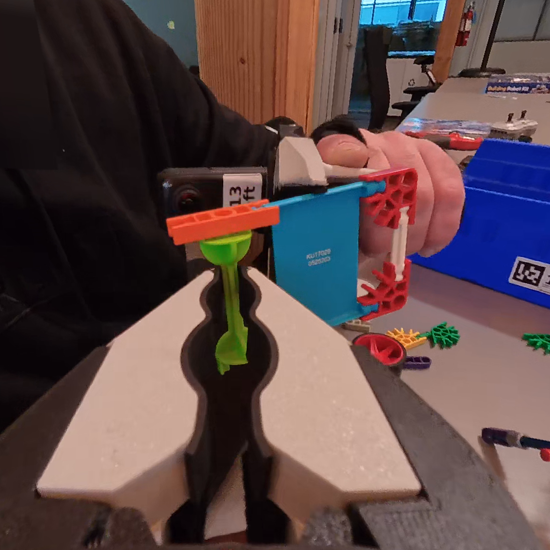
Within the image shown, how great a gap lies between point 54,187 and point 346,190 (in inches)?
9.02

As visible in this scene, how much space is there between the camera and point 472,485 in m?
0.066

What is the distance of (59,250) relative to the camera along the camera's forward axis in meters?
0.273

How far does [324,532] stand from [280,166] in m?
0.147

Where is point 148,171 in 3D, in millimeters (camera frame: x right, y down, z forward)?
(-127, -100, 385)

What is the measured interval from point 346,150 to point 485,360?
249 millimetres

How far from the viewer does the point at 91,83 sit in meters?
0.331

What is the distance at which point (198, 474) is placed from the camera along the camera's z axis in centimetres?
7.0

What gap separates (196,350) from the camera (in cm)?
9.5

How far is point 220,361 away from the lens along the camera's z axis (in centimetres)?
14.5

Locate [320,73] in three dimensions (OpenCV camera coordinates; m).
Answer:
(0.488, -2.404, 5.074)

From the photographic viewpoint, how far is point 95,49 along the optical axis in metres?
0.344

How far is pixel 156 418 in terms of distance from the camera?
71 mm

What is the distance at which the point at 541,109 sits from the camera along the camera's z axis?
4.649 feet

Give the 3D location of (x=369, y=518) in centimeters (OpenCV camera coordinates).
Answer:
(1.4, 3.7, 5.9)
